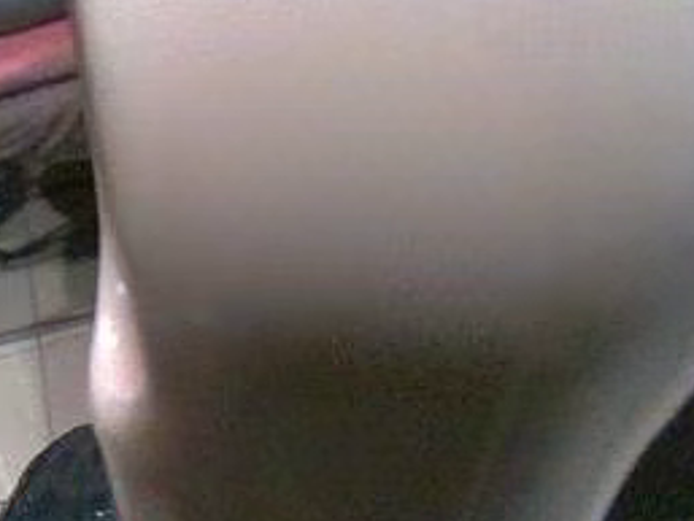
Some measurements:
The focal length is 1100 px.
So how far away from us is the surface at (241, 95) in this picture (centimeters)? approximately 5.5 centimeters
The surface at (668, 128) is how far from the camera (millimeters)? approximately 60 millimeters
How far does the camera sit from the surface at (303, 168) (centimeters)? approximately 5.5 centimeters
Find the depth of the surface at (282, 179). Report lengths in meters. approximately 0.055 meters
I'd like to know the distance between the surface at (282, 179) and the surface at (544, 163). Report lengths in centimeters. approximately 1.3 centimeters
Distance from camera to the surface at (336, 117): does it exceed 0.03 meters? yes
